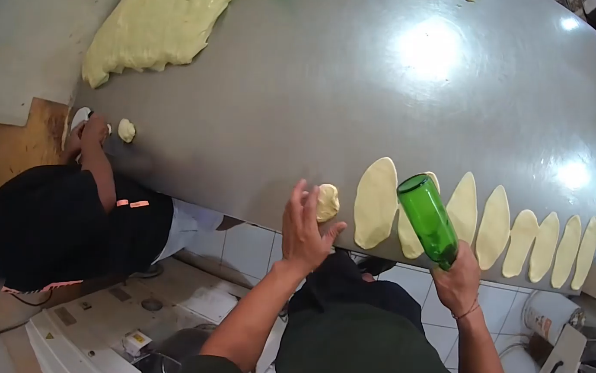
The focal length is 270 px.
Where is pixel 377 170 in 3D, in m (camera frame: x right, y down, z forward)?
(0.155, -0.032, 0.502)

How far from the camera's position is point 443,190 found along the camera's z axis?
1.562 feet

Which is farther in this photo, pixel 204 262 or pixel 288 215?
pixel 204 262

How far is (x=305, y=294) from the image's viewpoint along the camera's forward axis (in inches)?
22.88

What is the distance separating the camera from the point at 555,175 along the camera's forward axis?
15.68 inches

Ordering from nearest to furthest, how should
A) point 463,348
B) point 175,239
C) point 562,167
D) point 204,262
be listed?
point 463,348
point 562,167
point 175,239
point 204,262

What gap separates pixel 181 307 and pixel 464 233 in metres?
1.248

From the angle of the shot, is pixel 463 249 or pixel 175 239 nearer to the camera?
pixel 463 249

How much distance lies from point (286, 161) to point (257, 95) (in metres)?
0.174

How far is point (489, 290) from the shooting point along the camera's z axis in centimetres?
117.0

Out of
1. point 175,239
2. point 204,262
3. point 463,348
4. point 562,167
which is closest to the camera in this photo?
point 463,348

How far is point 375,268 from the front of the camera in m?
1.206

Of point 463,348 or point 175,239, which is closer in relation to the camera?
point 463,348

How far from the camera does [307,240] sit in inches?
17.70

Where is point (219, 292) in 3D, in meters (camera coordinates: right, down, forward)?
(-0.451, 0.575, 1.345)

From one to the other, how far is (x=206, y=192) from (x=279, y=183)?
0.644 ft

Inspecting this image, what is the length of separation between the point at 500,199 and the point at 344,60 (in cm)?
45.4

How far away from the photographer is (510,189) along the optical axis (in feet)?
1.421

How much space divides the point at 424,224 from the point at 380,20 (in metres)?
0.473

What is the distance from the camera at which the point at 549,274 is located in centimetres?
39.2

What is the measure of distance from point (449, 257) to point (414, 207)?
0.370 feet

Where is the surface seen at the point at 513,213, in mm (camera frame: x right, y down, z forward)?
(458, 52, 429)

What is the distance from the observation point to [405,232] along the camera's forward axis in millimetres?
493
